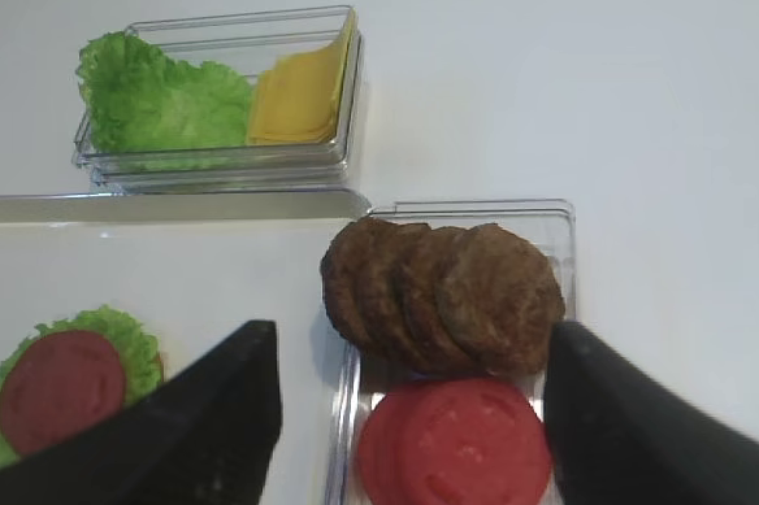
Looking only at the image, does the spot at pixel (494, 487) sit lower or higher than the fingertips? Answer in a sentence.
In the image, the spot at pixel (494, 487) appears lower than the fingertips.
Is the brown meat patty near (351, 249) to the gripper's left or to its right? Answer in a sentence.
It's left for the brown meat patty near (351, 249).
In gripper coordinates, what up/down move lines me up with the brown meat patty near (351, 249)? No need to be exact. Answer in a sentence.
Move 75 millimeters down.
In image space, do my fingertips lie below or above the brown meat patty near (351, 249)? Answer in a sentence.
The fingertips appear below the brown meat patty near (351, 249) in the picture.
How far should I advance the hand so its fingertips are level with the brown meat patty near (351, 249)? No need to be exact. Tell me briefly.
238 millimeters ahead.
